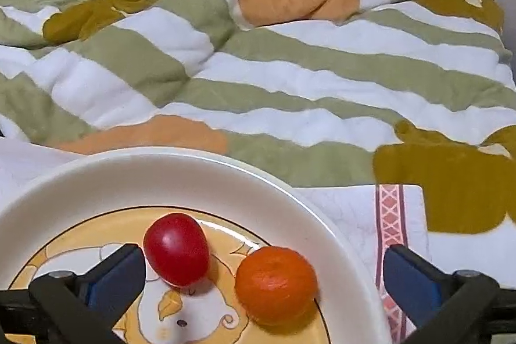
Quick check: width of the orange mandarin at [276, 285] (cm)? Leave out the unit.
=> 3.5
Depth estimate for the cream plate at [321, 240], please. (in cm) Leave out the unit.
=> 19.7
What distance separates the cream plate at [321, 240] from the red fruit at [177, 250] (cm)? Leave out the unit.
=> 6.6
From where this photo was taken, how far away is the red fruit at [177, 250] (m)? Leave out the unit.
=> 0.191
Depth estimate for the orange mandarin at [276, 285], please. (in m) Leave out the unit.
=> 0.177
